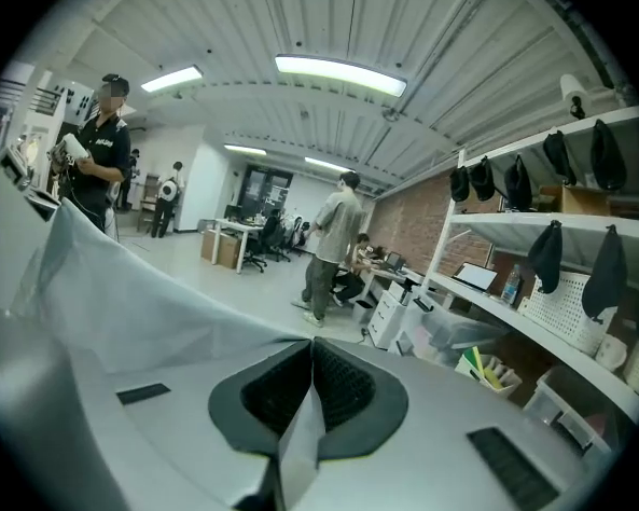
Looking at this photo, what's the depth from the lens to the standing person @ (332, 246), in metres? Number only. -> 1.56
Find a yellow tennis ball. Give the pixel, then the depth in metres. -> No yellow tennis ball in this image.
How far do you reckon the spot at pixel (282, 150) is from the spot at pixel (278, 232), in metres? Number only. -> 2.40
